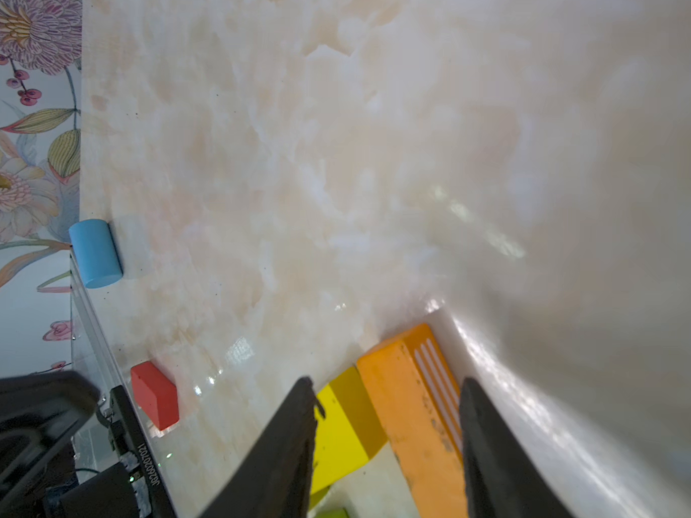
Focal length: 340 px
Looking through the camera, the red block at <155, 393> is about 27 cm away.
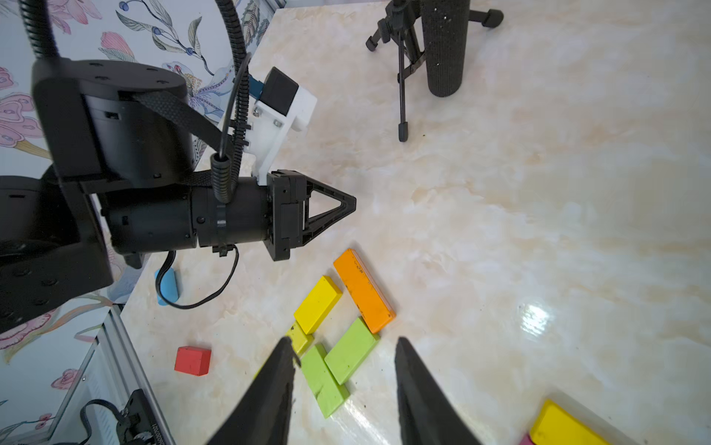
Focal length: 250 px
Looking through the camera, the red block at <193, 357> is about 37 cm away.
